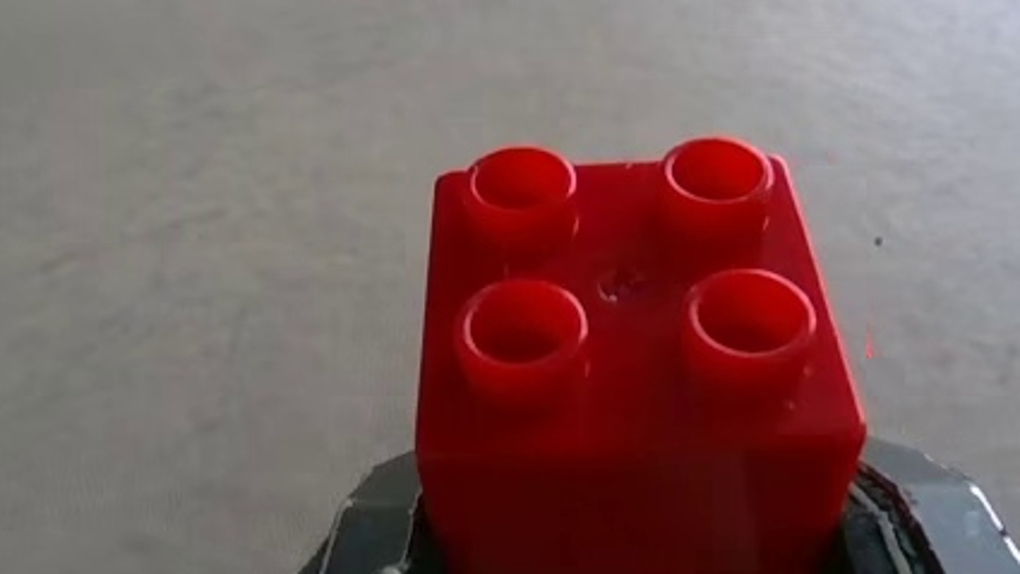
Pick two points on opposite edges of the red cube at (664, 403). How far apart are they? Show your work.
True size: about 3.2 cm
Edge pixels: (419, 415), (855, 395)
Size in pixels = sqrt((855 - 419)^2 + (415 - 395)^2) = 436 px
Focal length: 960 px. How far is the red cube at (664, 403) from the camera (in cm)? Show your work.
Depth = focal length * true size / size in pixels = 960 * 3.2 / 436 = 7.0 cm
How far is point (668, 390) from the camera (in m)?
0.07
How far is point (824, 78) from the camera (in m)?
0.19
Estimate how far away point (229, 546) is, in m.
0.12
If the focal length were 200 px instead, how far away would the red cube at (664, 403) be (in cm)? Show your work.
Depth = focal length * true size / size in pixels = 200 * 3.2 / 436 = 1.5 cm
